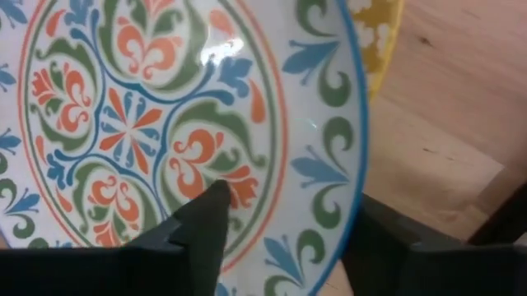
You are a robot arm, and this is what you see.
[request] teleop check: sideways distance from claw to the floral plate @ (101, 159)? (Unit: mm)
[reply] Maybe 82 millimetres to the left.
